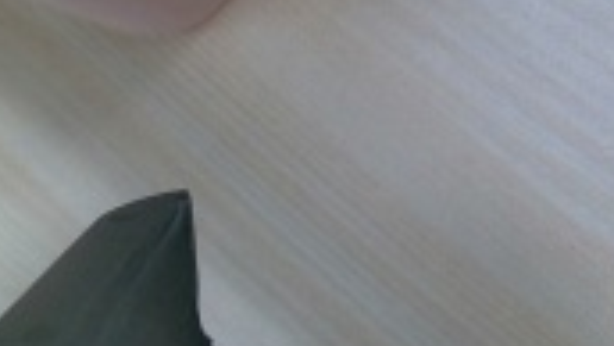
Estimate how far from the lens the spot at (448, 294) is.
It's about 0.186 m away.

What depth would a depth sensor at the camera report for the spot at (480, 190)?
0.184 m or so.

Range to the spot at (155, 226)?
Maybe 0.091 m.

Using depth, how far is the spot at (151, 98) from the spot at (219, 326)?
Looks like 0.060 m.

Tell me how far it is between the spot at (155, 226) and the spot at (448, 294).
Around 0.110 m, point to point.

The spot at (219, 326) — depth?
Somewhere near 0.198 m.

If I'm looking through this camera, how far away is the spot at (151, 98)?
The spot at (151, 98) sits about 0.201 m away.

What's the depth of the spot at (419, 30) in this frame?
Estimated at 0.187 m.

